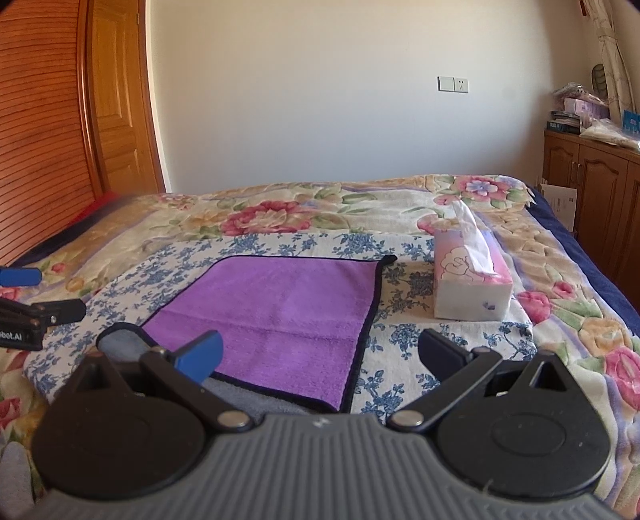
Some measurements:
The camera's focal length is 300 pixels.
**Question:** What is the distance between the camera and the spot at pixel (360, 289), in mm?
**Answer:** Roughly 379 millimetres.

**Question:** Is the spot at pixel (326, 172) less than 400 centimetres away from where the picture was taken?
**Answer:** yes

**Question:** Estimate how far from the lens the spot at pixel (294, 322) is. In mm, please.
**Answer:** Roughly 327 millimetres from the viewpoint.

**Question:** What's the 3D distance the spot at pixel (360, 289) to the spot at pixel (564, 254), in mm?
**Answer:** approx 445 millimetres

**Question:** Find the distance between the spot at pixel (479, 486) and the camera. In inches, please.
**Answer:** Close to 1.3 inches.

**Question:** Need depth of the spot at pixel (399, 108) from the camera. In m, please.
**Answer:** Roughly 1.403 metres.

